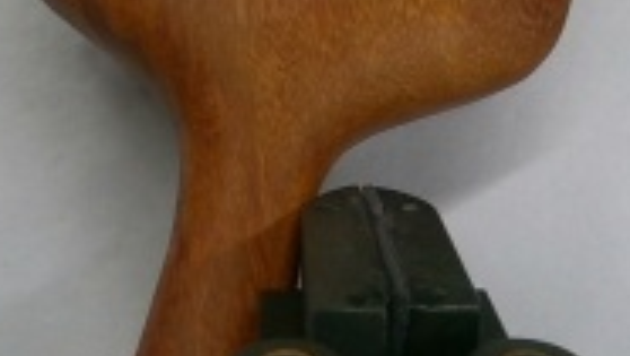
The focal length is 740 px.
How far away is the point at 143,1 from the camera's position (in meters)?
0.087

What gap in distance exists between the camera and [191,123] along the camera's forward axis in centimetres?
8.9

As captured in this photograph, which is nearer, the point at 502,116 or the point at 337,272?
the point at 337,272

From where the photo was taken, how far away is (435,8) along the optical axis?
0.303 ft

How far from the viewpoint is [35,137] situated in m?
0.124

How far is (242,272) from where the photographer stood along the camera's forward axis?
0.087 meters

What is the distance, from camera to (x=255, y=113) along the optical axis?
0.088 meters

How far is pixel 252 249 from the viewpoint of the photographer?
88 millimetres

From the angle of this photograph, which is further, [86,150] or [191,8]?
[86,150]

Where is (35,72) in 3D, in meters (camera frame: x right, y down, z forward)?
(-0.049, -0.018, 0.129)

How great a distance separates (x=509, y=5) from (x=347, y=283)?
0.043 m

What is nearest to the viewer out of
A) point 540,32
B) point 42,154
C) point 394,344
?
point 394,344

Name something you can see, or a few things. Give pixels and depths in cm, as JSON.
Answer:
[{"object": "hairbrush", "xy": [299, 22], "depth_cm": 8.8}]

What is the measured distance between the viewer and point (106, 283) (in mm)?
117

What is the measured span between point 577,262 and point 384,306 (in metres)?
0.070

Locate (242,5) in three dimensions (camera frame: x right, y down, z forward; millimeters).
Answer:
(-9, -20, 87)

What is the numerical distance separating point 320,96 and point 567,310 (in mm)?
66
